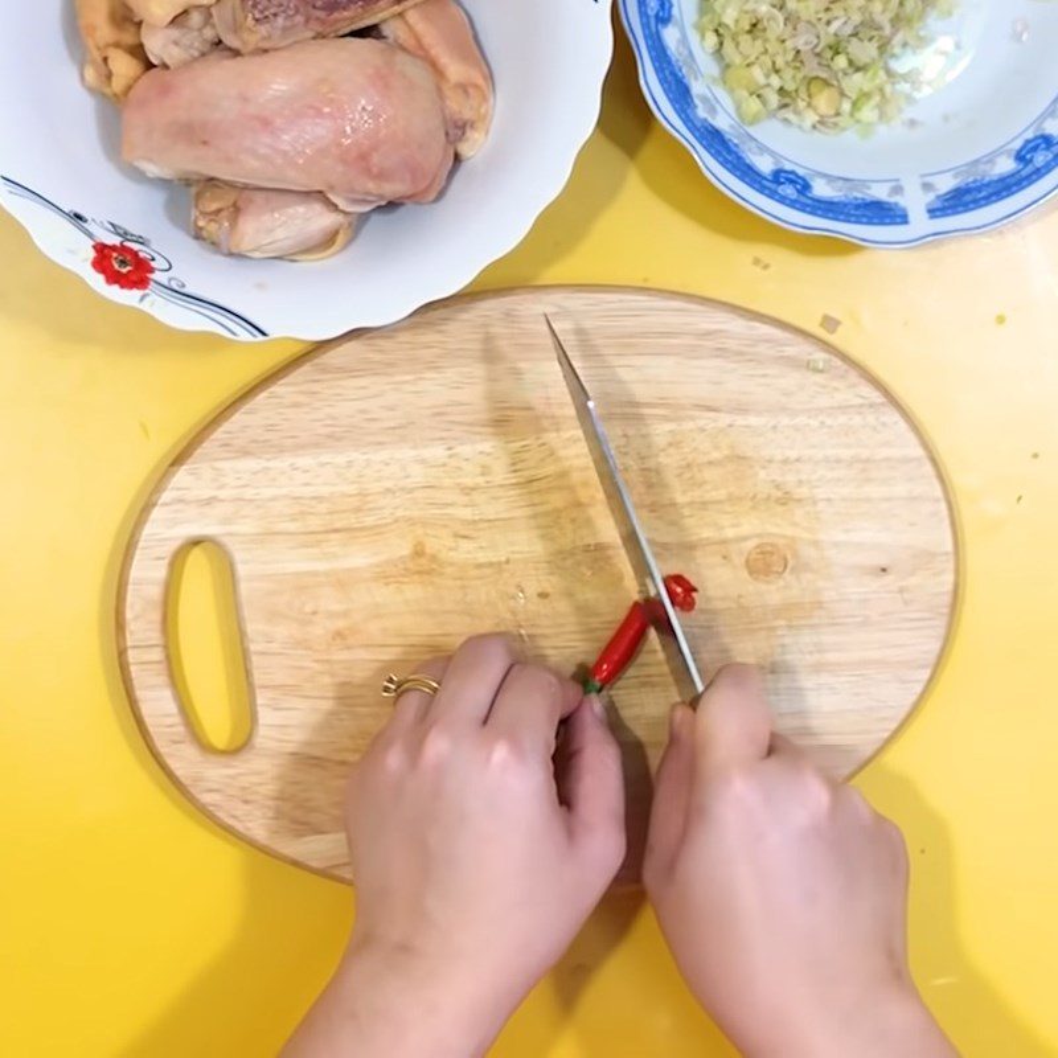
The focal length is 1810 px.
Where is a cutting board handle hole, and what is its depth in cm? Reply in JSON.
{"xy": [208, 648], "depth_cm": 72.1}
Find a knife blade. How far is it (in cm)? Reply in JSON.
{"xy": [628, 524], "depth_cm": 67.9}
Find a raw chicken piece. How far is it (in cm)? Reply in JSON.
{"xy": [298, 122], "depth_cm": 62.4}
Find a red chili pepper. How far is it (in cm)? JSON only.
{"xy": [638, 632], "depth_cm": 69.2}
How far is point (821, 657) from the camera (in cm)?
70.7
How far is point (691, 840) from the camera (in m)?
0.674
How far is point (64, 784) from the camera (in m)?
0.727
